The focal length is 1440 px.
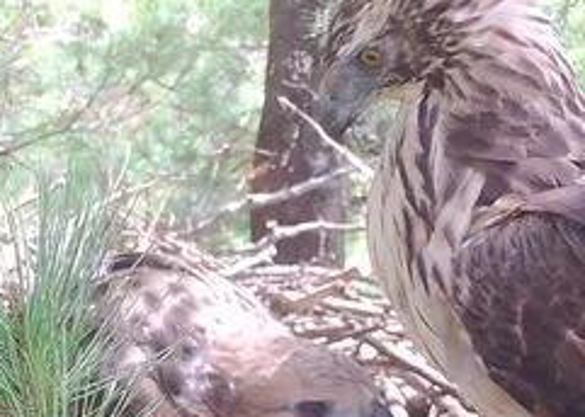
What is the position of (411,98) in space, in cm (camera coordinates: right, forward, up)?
(20, 239, 18)

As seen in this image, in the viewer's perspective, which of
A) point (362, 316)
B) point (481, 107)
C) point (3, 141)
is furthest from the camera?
point (3, 141)

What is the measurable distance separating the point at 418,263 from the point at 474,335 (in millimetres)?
189

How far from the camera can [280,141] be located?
15.2 feet

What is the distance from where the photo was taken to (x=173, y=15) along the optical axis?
6503mm

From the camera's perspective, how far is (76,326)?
5.48 feet

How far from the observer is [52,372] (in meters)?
1.61

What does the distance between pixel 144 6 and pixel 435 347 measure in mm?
4224

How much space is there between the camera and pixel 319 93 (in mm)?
2348

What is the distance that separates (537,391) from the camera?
7.16 feet

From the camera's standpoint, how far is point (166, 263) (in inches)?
108

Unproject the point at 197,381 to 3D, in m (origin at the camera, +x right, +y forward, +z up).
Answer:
(-0.16, 2.48, -0.30)

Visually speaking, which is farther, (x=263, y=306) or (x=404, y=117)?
(x=263, y=306)

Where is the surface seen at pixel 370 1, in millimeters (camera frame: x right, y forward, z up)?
(124, 2317, 331)

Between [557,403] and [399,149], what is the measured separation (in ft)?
1.67

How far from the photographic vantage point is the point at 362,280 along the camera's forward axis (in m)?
3.46

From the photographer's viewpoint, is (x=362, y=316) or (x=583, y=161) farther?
(x=362, y=316)

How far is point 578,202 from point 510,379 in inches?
11.4

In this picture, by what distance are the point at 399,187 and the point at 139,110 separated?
422cm

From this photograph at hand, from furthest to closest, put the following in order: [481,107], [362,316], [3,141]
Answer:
[3,141], [362,316], [481,107]

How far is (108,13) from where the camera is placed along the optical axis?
19.2ft

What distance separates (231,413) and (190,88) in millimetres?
4398

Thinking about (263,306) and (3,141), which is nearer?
(263,306)
